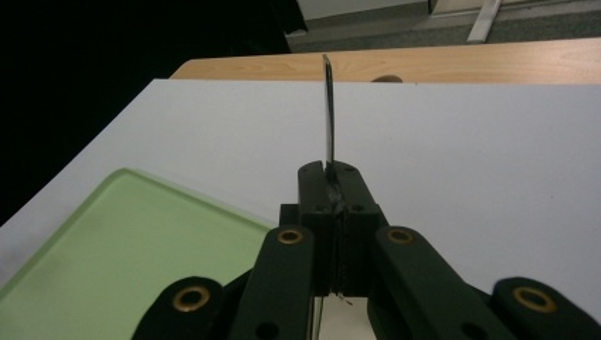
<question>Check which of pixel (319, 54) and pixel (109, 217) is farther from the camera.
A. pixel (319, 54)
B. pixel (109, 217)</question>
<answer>A.</answer>
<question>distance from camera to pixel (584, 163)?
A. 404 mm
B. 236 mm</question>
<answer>B.</answer>
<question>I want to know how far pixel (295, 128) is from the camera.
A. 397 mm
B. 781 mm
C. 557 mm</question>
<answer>A.</answer>
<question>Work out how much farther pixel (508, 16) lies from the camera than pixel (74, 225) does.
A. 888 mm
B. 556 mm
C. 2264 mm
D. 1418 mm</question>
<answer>A.</answer>
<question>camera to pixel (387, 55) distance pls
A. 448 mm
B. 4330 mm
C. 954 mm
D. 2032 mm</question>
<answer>A.</answer>
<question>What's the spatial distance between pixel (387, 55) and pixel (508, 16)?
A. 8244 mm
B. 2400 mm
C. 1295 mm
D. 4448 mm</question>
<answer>C.</answer>
